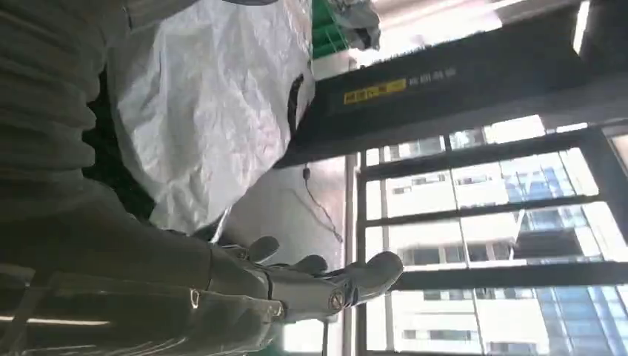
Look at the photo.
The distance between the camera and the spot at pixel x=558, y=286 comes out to 2.35 m.
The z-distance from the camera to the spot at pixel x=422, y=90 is 0.43 m.
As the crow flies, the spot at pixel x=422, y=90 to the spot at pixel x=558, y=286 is 2.71 m.
